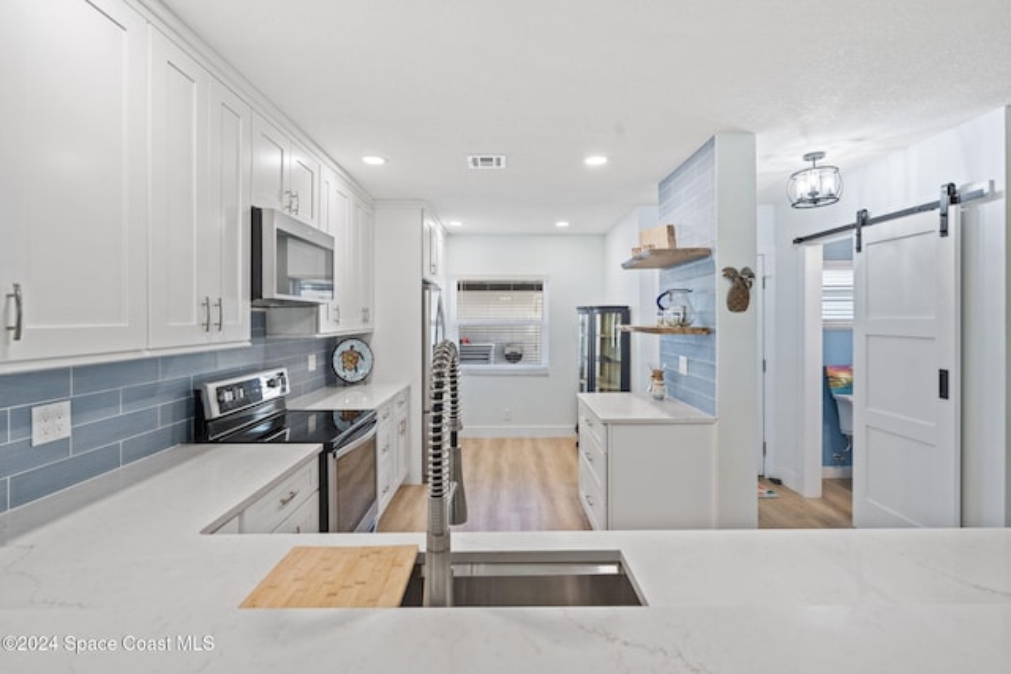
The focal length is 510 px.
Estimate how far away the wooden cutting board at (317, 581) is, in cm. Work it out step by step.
Edge pixels: (240, 606), (417, 547)
Real size ≈ 36.1 cm
Apparent size = √((417 − 240)² + (606 − 547)²) = 187 px
Depth = focal length × real size / apparent size = 510 × 36.1 / 187 = 98.5 cm
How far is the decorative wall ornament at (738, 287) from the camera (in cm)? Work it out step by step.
Edge pixels: (734, 267), (734, 313)
Real size ≈ 25.0 cm
Apparent size = 313 − 267 = 46 px
Depth = focal length × real size / apparent size = 510 × 25.0 / 46 = 277.2 cm
